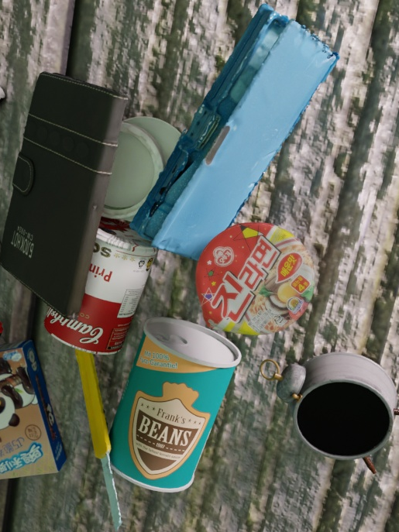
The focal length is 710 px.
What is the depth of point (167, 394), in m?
0.668
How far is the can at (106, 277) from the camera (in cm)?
71.5
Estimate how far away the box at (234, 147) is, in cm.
64.9
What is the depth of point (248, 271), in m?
0.608
